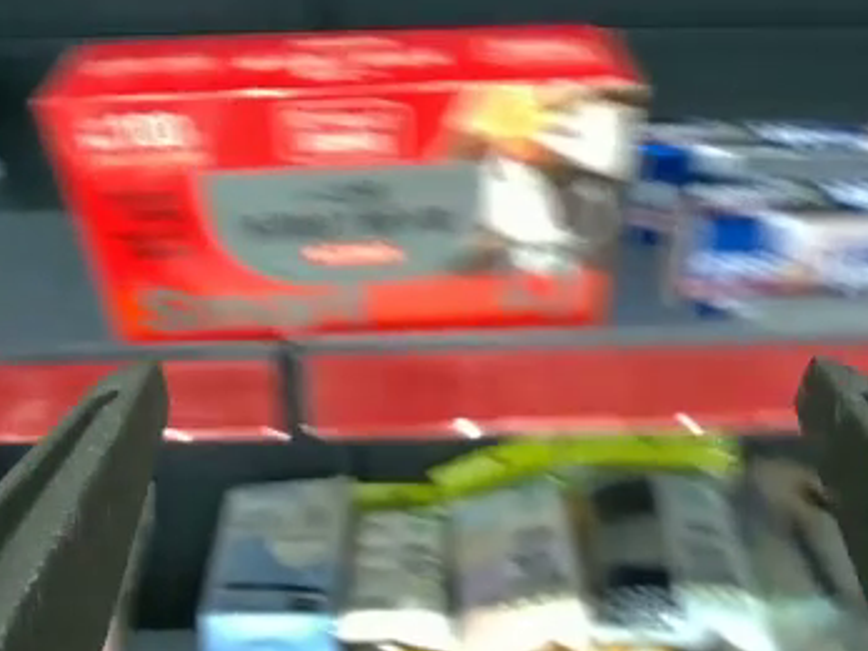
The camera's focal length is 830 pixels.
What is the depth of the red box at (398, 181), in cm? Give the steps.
Actual size ≈ 23.4 cm
Endpoints: (64, 192), (629, 174)
Apparent size = √((629 − 64)² + (192 − 174)²) = 565 px
Distance = focal length × actual size ÷ apparent size = 830 × 23.4 ÷ 565 = 34.4 cm
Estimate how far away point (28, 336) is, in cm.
40.5
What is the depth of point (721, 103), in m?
0.56
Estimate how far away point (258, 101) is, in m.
0.32
